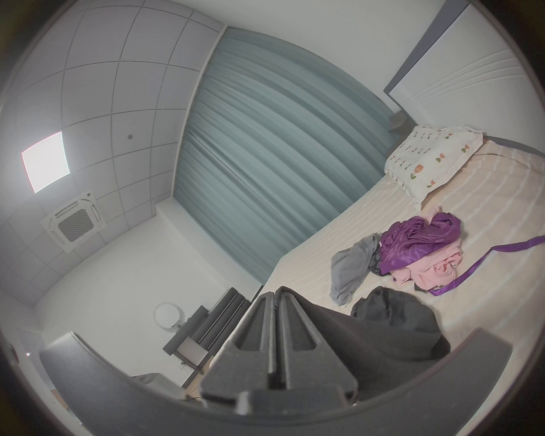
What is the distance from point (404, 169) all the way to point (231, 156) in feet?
6.12

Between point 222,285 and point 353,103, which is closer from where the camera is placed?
point 353,103

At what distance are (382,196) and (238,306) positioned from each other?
2783mm

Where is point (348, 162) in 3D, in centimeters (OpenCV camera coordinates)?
(76.4, -55.1, 130.9)

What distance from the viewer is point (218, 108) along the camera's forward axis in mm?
1588

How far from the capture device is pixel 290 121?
1355 mm

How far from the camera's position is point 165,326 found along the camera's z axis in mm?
1855

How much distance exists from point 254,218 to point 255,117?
136.2 centimetres

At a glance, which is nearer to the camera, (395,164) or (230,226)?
(395,164)

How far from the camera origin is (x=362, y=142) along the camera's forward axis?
116.9cm

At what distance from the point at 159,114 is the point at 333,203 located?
2.54 meters

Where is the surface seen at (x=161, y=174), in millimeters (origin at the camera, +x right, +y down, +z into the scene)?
(-2048, -820, 2279)

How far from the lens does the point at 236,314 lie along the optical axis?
7.717 feet

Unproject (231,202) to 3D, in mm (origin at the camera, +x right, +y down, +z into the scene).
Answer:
(-628, -245, 2241)

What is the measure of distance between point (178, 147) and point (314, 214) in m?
2.48

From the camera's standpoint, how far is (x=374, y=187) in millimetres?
1001

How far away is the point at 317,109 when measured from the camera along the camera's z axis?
1.20 metres

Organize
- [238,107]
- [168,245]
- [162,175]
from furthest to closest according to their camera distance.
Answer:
1. [168,245]
2. [162,175]
3. [238,107]

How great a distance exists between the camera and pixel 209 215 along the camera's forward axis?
2665 mm

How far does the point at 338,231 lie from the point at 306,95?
4.323 feet

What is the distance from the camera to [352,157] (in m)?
1.27

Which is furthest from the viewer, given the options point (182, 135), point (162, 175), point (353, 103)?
point (162, 175)

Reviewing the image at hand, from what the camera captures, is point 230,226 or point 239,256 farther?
point 239,256
